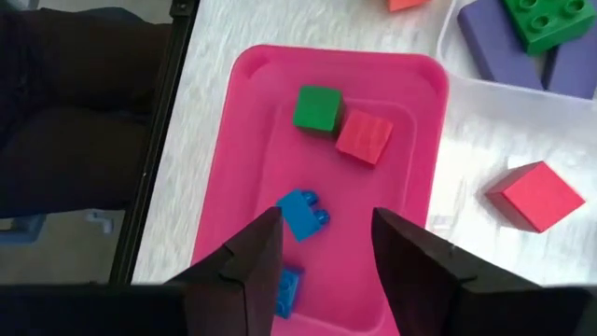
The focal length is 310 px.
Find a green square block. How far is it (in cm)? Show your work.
Pixel: (317, 106)
Endpoints: (295, 105), (341, 112)
Size in the image = sqrt((341 - 295)^2 + (112 - 105)^2) = 47 px
True size ≈ 3.2 cm
Depth = focal length * true size / size in the image = 310 * 3.2 / 47 = 21.1 cm
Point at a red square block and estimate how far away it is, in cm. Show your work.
Pixel: (363, 137)
Endpoints: (354, 158), (373, 115)
Size in the image = sqrt((373 - 354)^2 + (158 - 115)^2) = 47 px
True size ≈ 3.2 cm
Depth = focal length * true size / size in the image = 310 * 3.2 / 47 = 21.1 cm
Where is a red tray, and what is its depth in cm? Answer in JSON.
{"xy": [252, 140], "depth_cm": 23.3}
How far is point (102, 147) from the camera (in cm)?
56.3
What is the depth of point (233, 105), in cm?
19.6
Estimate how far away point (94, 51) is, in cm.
54.8
